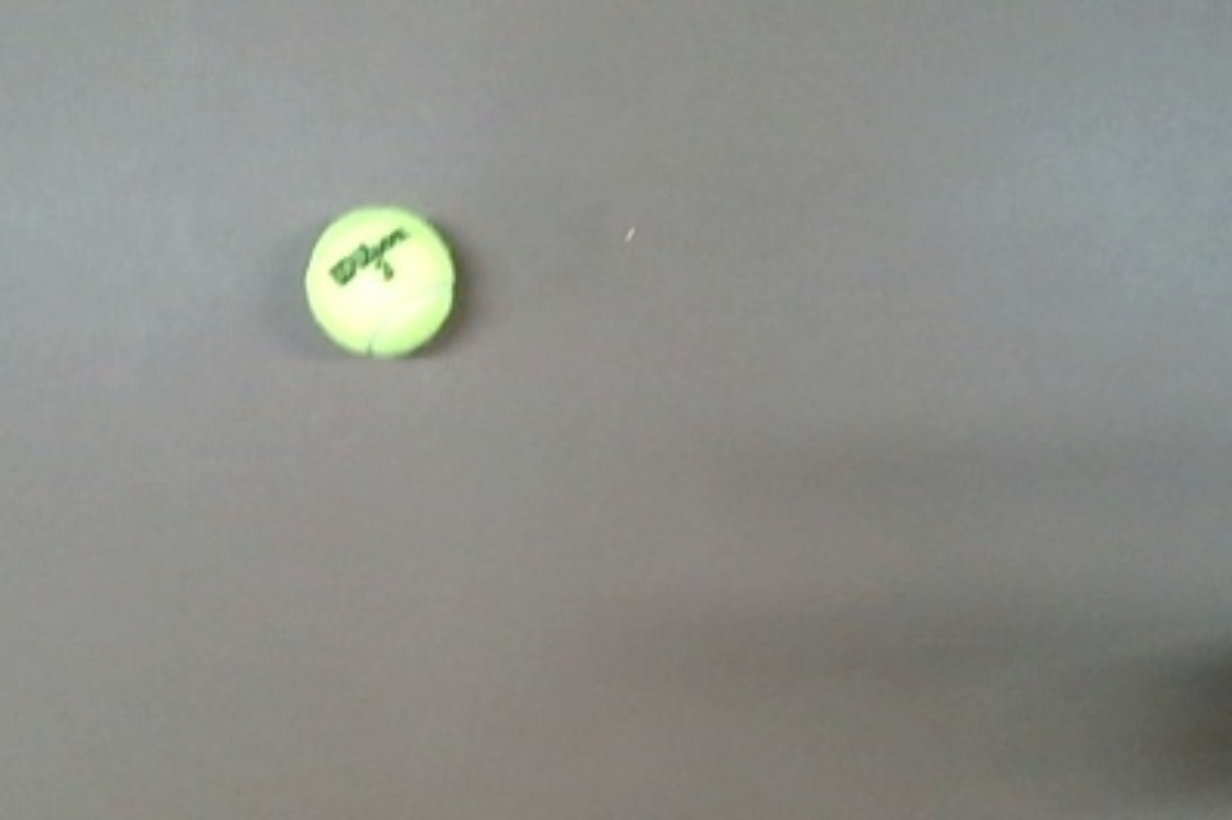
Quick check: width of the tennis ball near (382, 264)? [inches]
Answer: 2.6
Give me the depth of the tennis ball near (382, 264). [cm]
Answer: 54.0
